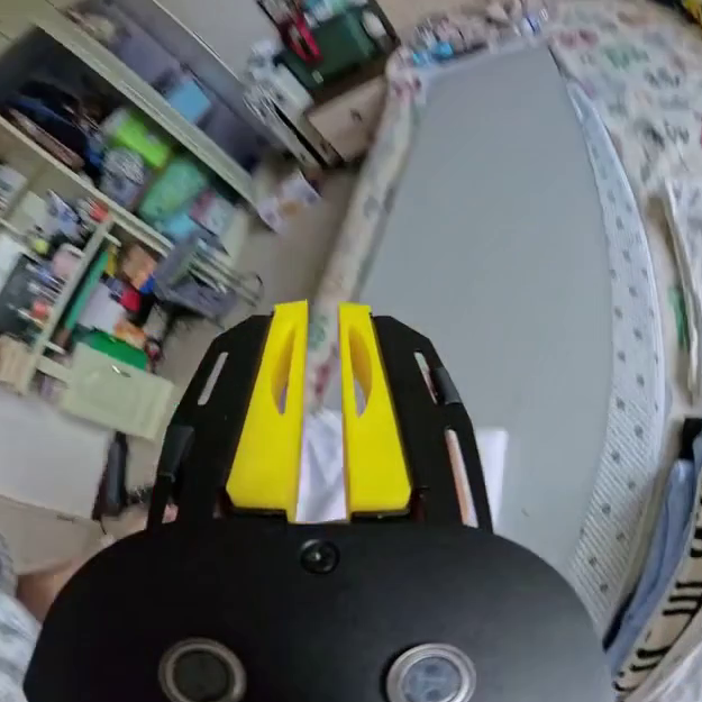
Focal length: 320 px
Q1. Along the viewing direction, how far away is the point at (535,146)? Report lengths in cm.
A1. It's 58.9cm away.

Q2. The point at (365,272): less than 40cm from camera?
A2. No

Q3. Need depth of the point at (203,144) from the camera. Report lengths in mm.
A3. Estimated at 1852mm.

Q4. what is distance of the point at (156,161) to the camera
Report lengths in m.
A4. I'd estimate 1.726m.

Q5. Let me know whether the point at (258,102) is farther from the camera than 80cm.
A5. Yes

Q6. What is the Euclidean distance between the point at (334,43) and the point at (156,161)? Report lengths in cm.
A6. roughly 145.4cm

